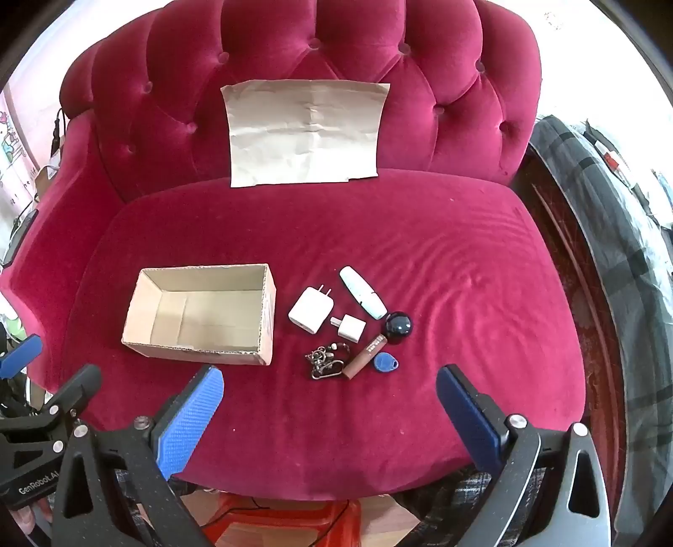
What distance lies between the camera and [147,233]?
42.6 centimetres

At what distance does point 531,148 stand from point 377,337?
0.798m

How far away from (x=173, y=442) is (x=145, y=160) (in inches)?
26.20

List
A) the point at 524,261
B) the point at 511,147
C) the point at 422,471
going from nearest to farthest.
the point at 422,471
the point at 524,261
the point at 511,147

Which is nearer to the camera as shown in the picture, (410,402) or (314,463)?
(314,463)

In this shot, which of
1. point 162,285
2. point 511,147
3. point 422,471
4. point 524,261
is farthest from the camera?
point 511,147

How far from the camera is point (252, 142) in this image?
44.3 cm

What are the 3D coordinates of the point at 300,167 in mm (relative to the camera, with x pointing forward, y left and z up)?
(480, 66, 254)

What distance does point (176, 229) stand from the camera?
16.85 inches

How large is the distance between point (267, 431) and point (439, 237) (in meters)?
0.402

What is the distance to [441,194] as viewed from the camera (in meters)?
0.478

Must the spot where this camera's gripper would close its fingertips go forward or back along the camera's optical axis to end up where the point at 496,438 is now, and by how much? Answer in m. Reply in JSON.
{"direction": "back", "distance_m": 0.069}

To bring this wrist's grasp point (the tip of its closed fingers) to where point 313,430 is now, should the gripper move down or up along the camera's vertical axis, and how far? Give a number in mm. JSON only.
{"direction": "down", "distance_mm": 131}

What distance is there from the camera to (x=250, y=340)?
1.080 ft

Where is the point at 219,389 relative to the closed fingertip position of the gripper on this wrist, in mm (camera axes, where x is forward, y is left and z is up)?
(-26, 52, -7)

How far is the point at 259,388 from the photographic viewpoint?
1.000 feet

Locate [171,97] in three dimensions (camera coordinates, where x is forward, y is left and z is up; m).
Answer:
(0.344, 0.338, 0.408)

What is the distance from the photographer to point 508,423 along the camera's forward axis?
0.063 meters

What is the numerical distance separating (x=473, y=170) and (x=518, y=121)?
7.39 inches

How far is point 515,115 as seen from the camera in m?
0.378

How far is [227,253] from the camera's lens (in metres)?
0.399

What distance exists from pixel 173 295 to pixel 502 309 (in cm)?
53.4

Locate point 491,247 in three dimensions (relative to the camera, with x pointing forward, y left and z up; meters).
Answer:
(0.416, -0.296, 0.084)

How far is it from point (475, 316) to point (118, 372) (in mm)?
571

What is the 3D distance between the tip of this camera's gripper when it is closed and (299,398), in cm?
20.1

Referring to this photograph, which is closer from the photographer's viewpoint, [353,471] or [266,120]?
[353,471]
